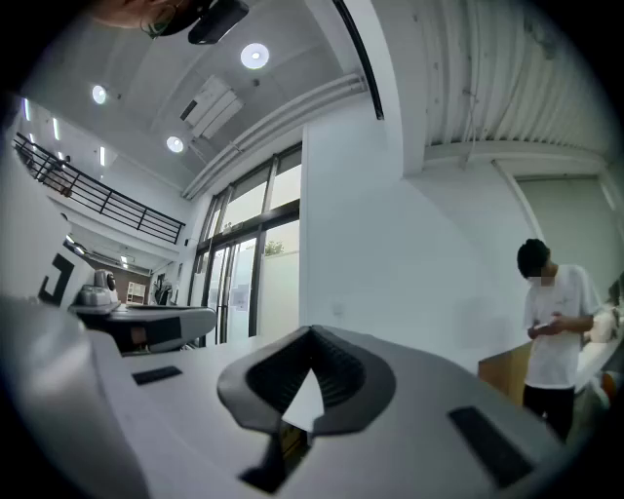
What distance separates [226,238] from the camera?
8.902 ft

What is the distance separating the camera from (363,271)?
1.18 m

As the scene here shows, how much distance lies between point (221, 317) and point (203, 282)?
1.23 m

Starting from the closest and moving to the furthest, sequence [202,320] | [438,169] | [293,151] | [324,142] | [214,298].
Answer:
[202,320] < [438,169] < [324,142] < [214,298] < [293,151]

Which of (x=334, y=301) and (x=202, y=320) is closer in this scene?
(x=202, y=320)

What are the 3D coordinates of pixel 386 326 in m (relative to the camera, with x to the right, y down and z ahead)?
(0.542, 0.565, 0.965)

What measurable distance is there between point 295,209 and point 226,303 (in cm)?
194.2

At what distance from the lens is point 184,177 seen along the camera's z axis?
3.65 m

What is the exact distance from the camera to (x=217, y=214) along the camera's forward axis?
3.46m

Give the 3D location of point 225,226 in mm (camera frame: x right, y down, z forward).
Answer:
(-1878, -512, 2823)

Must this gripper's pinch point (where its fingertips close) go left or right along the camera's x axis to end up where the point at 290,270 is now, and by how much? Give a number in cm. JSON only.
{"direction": "left", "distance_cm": 30.8}

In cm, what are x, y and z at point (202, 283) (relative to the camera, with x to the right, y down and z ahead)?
(-256.4, 74.5, 285.1)

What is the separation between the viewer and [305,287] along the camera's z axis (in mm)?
1346

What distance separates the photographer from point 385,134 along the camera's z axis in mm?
1542

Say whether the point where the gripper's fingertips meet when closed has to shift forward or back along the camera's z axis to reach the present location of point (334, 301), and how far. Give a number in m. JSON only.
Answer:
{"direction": "forward", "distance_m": 1.095}

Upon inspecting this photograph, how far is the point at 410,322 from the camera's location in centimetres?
89.6

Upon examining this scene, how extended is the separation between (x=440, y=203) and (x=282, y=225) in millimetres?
2008

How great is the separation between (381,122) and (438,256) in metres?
2.08

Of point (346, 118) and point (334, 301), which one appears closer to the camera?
point (334, 301)

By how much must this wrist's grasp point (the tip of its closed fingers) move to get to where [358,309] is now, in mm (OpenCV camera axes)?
(358, 416, 992)

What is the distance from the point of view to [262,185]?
285.6 cm

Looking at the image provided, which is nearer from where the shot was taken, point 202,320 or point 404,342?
point 202,320

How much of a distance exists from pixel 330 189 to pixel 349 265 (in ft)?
3.00

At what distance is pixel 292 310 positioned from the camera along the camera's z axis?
5.560 feet

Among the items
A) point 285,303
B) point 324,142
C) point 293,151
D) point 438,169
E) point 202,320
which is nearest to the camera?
point 202,320

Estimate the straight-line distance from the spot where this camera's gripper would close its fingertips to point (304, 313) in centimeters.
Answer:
127.1

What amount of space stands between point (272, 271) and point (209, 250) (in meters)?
2.00
